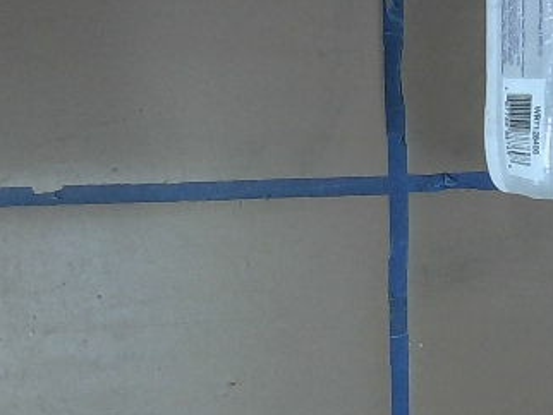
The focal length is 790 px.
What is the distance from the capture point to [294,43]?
0.405 meters

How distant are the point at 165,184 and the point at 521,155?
18.4cm

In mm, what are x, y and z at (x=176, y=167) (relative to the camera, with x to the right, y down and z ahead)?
(-52, -21, 422)

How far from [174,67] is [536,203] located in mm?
201

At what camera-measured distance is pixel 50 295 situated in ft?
1.450

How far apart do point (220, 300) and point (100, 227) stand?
7.4 cm

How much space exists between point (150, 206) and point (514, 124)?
0.194 m

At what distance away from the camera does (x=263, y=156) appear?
41.7 centimetres

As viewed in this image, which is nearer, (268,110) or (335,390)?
(268,110)

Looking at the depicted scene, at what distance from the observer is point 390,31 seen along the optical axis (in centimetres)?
39.9

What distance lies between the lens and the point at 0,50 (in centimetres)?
41.8

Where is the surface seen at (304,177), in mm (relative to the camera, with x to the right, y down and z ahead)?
(15, -16, 418)

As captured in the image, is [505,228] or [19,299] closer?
[505,228]

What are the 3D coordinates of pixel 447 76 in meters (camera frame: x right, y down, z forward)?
(0.087, -0.067, 0.402)

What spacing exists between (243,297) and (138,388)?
0.261 feet

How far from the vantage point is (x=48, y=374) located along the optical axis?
1.481ft

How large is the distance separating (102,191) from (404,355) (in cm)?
18.5

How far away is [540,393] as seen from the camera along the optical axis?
1.417ft

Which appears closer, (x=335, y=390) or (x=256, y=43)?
(x=256, y=43)

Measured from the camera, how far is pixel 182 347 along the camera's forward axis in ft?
1.451

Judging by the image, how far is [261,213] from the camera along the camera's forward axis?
1.390ft
